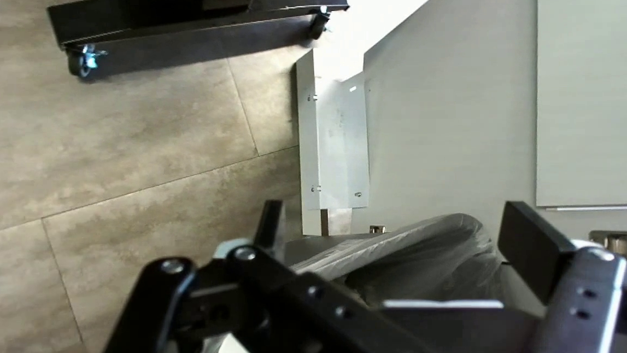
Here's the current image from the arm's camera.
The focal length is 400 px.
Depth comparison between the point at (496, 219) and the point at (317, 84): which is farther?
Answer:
point at (317, 84)
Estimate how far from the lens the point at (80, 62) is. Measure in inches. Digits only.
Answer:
30.7
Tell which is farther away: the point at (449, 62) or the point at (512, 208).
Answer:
point at (449, 62)
